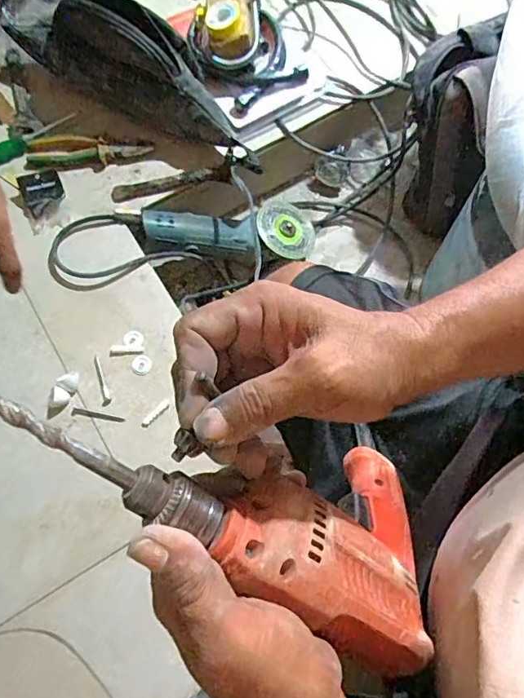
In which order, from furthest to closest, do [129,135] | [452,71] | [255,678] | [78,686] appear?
[129,135] > [452,71] > [78,686] > [255,678]

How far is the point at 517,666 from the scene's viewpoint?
0.24 m

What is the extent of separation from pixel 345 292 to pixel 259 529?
313 mm

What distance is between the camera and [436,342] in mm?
261

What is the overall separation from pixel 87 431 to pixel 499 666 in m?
0.52

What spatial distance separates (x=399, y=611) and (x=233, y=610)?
0.12m

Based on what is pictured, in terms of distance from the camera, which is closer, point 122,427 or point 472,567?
point 472,567

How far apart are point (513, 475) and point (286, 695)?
7.88 inches

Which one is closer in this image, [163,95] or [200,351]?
[200,351]

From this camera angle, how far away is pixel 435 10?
0.85 m

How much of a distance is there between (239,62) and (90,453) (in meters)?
0.73

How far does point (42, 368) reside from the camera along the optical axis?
2.169 ft

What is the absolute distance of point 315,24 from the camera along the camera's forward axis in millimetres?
844

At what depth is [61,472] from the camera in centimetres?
62.0

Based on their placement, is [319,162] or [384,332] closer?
[384,332]

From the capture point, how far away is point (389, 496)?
392 mm

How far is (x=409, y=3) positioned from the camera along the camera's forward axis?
2.832 feet

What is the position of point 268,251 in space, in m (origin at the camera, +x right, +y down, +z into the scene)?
(0.010, -0.156, 0.789)

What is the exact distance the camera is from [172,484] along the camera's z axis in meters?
0.25

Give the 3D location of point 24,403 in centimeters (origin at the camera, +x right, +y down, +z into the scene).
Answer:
(-30.8, 7.1, 64.3)

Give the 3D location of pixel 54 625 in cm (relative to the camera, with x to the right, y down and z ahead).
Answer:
(-23.6, 31.5, 56.5)

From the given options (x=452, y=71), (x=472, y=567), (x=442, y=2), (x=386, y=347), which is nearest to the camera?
(x=386, y=347)

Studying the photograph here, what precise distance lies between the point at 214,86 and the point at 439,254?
0.45 m
